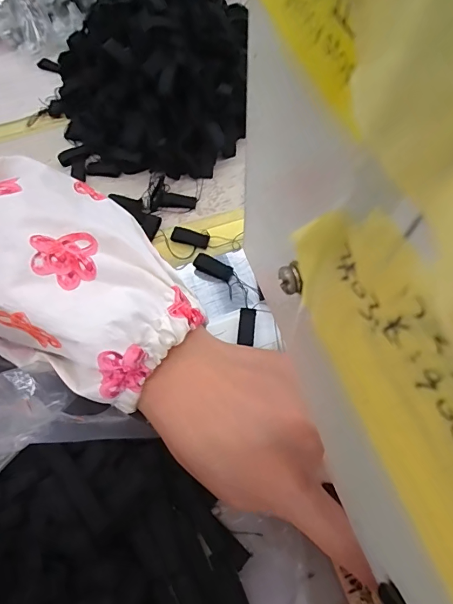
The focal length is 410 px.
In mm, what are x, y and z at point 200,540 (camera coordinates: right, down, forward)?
(-13, 112, 193)

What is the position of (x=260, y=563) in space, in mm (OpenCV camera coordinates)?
(16, 122, 191)

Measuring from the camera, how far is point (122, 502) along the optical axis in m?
0.186

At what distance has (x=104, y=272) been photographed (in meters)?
0.190

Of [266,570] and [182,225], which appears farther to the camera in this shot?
[182,225]

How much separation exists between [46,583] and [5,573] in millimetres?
18

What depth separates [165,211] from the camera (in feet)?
0.960

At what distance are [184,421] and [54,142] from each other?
25.8 centimetres

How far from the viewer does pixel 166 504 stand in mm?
194

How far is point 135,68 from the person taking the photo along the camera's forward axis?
297mm

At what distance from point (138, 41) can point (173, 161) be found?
84mm

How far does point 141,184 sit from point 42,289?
0.501 feet

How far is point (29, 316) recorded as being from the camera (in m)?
0.174

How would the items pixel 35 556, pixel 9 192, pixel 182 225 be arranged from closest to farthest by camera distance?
1. pixel 35 556
2. pixel 9 192
3. pixel 182 225

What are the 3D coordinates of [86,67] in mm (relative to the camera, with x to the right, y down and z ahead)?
(-114, -191, 334)

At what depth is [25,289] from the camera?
176 millimetres

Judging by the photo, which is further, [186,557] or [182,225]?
[182,225]

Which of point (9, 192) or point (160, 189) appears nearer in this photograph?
point (9, 192)

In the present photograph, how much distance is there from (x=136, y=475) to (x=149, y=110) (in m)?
0.242

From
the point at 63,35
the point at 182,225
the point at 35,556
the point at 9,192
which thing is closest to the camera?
the point at 35,556

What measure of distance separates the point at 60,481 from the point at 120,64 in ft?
0.937

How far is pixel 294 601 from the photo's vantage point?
0.187 meters

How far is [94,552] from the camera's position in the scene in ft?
0.577
